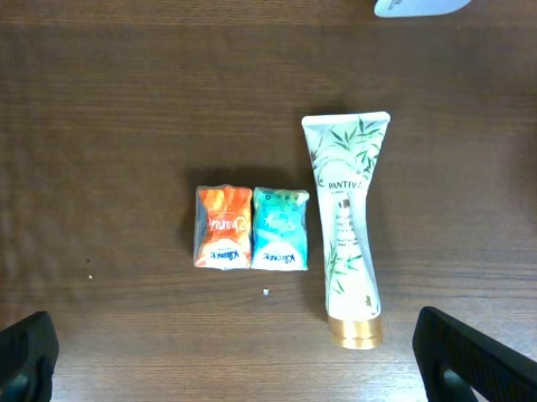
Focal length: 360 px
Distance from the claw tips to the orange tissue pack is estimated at 233 mm.
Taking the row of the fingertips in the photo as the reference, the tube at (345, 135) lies above it.
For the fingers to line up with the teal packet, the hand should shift 37 mm right.
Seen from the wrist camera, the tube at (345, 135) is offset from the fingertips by 95 mm right.
